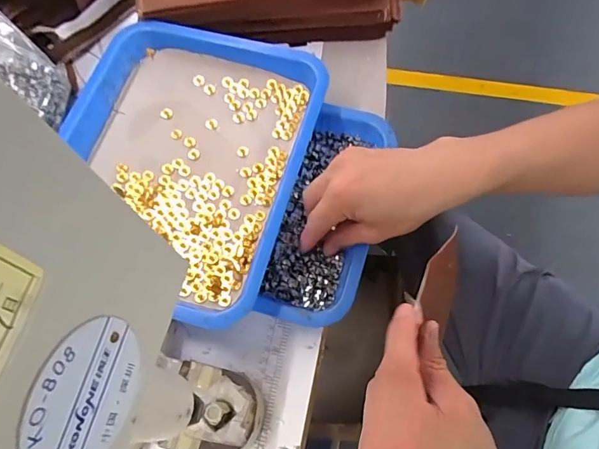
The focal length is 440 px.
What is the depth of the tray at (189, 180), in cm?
41.3
